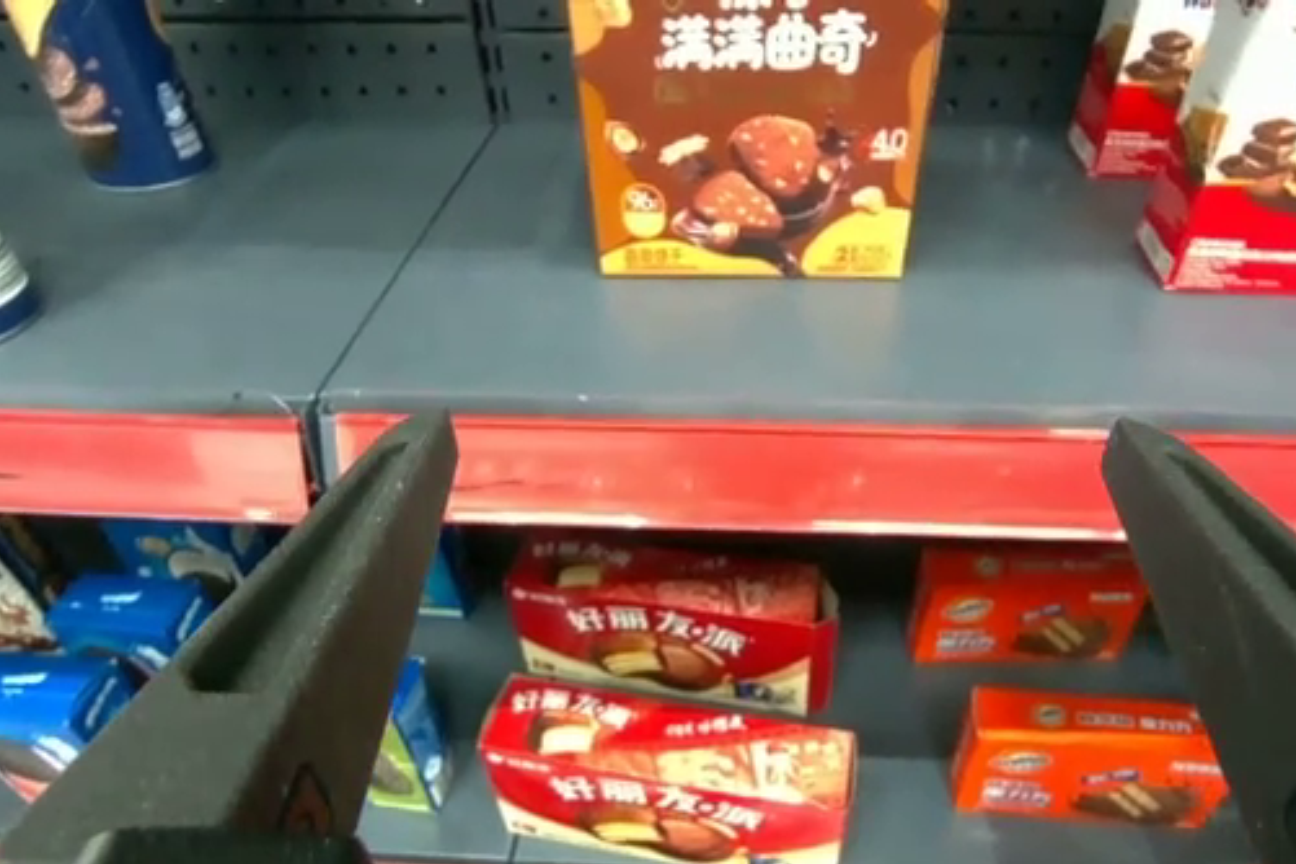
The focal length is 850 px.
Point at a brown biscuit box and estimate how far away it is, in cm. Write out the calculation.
Position in the image: (756, 99)
Edges: (585, 138), (922, 138)
Size in the image = 922 - 585 = 337 px
True size ~ 13.2 cm
Depth = focal length * true size / size in the image = 850 * 13.2 / 337 = 33.3 cm
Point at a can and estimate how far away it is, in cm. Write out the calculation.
Position in the image: (94, 40)
Edges: (56, 107), (173, 60)
Size in the image = sqrt((173 - 56)**2 + (107 - 60)**2) = 126 px
True size ~ 5.9 cm
Depth = focal length * true size / size in the image = 850 * 5.9 / 126 = 39.8 cm
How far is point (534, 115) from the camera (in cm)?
51.9
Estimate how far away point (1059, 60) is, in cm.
49.9
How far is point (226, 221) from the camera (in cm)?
42.2
